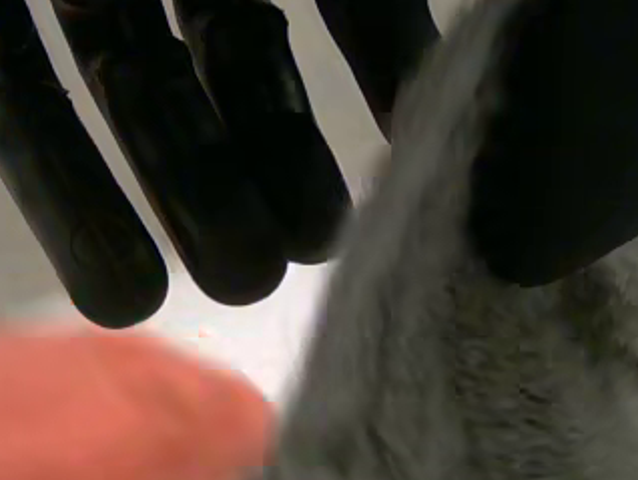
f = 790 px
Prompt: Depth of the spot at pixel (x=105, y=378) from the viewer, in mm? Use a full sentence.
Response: Measured from the camera, the spot at pixel (x=105, y=378) is 405 mm away.

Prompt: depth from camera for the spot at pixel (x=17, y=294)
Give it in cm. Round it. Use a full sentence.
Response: In camera coordinates, the spot at pixel (x=17, y=294) has a depth of 64 cm.

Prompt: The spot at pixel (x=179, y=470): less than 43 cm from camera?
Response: Yes

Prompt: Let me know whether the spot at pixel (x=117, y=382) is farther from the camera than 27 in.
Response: No

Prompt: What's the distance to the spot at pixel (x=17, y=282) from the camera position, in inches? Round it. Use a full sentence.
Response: The spot at pixel (x=17, y=282) has a depth from the camera of 25 in.

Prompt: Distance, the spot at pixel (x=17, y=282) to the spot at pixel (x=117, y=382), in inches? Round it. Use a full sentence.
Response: A string stretched from the spot at pixel (x=17, y=282) to the spot at pixel (x=117, y=382) would measure 11 in.

